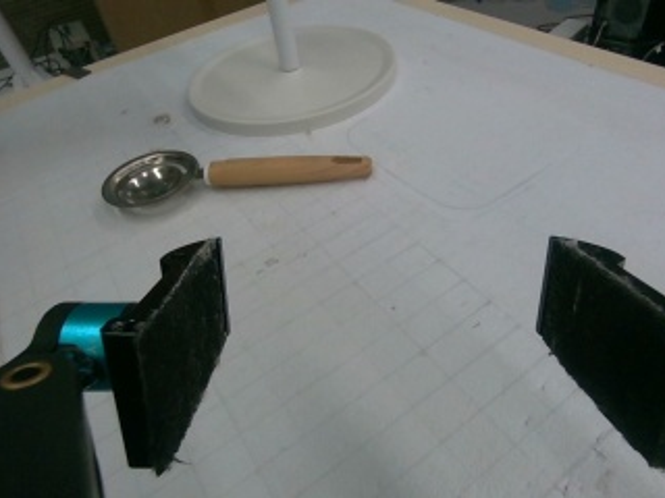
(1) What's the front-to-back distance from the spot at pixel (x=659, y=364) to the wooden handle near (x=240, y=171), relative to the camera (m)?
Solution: Depth difference is 0.26 m.
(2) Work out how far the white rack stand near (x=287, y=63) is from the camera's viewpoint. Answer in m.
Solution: Roughly 0.44 m from the viewpoint.
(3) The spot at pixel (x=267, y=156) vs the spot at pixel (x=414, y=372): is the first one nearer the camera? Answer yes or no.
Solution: No.
